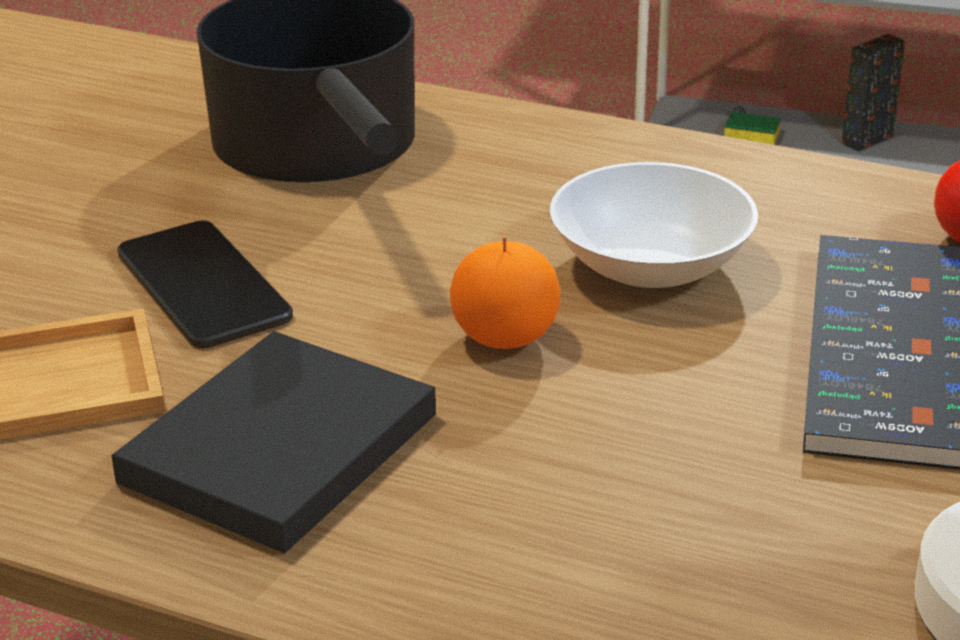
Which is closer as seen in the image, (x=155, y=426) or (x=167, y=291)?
(x=155, y=426)

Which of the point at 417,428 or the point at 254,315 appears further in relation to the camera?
the point at 254,315

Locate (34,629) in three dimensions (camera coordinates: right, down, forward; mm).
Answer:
(-509, 353, 1993)

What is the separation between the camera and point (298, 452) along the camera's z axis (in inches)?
40.05

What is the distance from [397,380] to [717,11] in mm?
2550

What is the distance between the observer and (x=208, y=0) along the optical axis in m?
3.57

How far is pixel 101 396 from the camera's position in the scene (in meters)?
1.10

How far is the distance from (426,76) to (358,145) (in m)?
1.93

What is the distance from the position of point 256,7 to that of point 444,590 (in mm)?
647

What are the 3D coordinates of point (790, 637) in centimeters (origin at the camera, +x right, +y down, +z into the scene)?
(16.2, 16.6, 91.3)

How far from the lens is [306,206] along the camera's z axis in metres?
1.31

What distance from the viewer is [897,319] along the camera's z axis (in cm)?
114.3

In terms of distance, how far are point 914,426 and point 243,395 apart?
405 millimetres

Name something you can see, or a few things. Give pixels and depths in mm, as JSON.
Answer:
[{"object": "box", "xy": [275, 439], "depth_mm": 1028}, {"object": "pot", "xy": [297, 103], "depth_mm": 1308}]

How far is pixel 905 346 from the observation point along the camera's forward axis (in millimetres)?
1116

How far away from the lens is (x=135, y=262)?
4.038 ft

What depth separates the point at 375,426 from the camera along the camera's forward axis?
3.406 ft

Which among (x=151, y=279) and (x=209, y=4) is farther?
(x=209, y=4)
